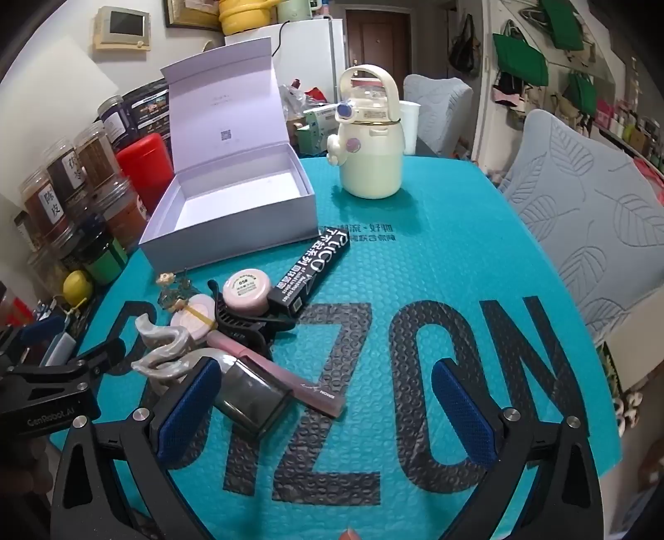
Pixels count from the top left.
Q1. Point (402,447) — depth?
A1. 5.8in.

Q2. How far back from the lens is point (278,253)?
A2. 11.4in.

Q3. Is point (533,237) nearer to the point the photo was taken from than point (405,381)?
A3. Nope.

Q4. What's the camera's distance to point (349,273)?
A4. 10.3in.

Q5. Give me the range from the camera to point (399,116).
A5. 10.4in.

